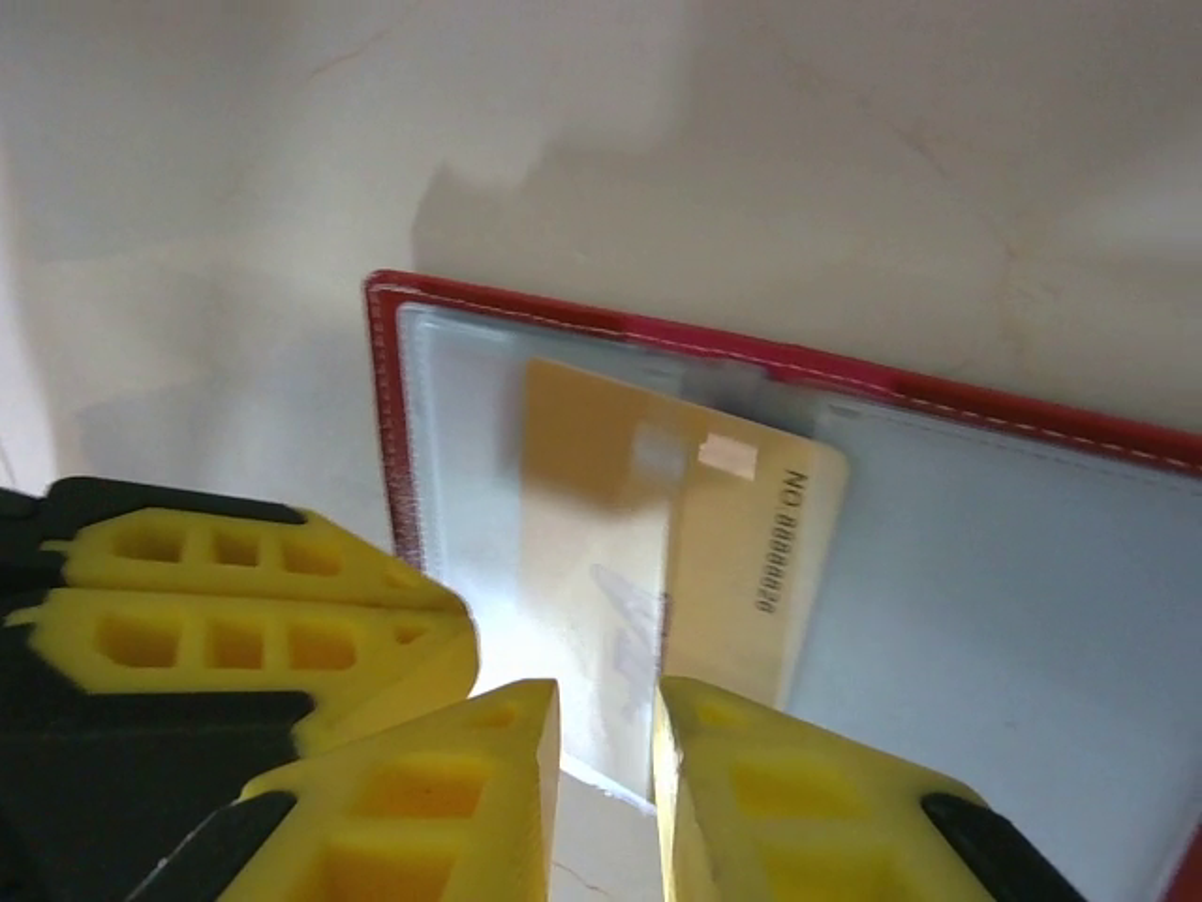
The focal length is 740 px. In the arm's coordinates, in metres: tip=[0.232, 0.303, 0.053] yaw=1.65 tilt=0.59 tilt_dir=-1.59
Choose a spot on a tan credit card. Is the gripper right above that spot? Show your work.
Tan credit card: at (678, 517)
Where the gripper would land: (733, 579)
Error right in the picture ≈ -0.010 m
Error up in the picture ≈ 0.008 m
Picture right, in the arm's axes = (cos(yaw), sin(yaw)) = (cos(1.65), sin(1.65)) = (-0.079, 0.997)
Picture up, in the arm's axes = (-sin(yaw), cos(yaw)) = (-0.997, -0.079)
Move = error right · picture right + error up · picture up = -0.010 · (-0.079, 0.997) + 0.008 · (-0.997, -0.079) = (-0.007, -0.011) m
New position = tip + move = (0.232, 0.303) + (-0.007, -0.011) = (0.225, 0.292) m
Length of the move = √((-0.007)² + (-0.011)²) = 0.013 m
Lined up (within 0.02 m)? 0.013 < 0.02, so yes
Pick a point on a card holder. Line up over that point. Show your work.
Card holder: at (1003, 630)
Where the gripper would land: (733, 579)
Error right in the picture ≈ 0.040 m
Error up in the picture ≈ 0.006 m, after correcting for the viewing angle (in raw pixels, the point is below the landing spot)
Picture right, in the arm's axes = (cos(yaw), sin(yaw)) = (cos(1.65), sin(1.65)) = (-0.079, 0.997)
Picture up, in the arm's axes = (-sin(yaw), cos(yaw)) = (-0.997, -0.079)
Move = error right · picture right + error up · picture up = 0.040 · (-0.079, 0.997) + 0.006 · (-0.997, -0.079) = (-0.009, 0.039) m
New position = tip + move = (0.232, 0.303) + (-0.009, 0.039) = (0.223, 0.342) m
Length of the move = √((-0.009)² + 0.039²) = 0.040 m
Lined up before the move (within 0.02 m)? 0.040 ≥ 0.02, so no
